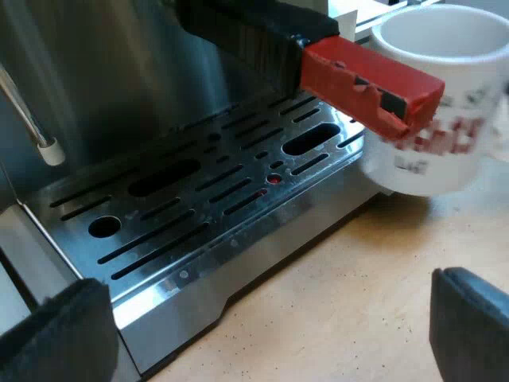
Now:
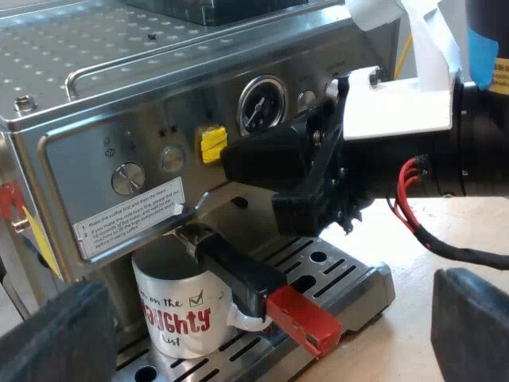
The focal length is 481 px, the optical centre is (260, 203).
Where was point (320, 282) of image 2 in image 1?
[347, 130]
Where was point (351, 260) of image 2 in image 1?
hidden
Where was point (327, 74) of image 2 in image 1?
out of view
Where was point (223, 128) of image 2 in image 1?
out of view
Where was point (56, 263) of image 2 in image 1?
out of view
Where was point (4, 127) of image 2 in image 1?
out of view
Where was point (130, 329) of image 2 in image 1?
[86, 172]
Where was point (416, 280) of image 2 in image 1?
hidden
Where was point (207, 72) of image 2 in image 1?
out of view
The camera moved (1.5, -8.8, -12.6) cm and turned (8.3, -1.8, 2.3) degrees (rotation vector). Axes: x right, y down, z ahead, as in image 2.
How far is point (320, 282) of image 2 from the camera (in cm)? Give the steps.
Match in image 1: (347, 130)
Lens distortion: small
With the camera's turn undone = (347, 130) rotated by (-8.3, 1.8, -2.3) degrees = (360, 196)
Parallax in y = 196 - 282 = -86 px
Pixels from centre = 196 - 203 = -7 px
Depth = (focal length * move down - pixels from centre * move ahead) / parallax = (481 * (-8.8) - (-7) * (-12.6)) / (-86) = (-4232.8 - 88.2) / (-86) = -4321 / (-86) = 50.2 cm
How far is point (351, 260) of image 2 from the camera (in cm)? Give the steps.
Match in image 1: hidden, so can't triangulate
Estimated depth ~ 53.6 cm
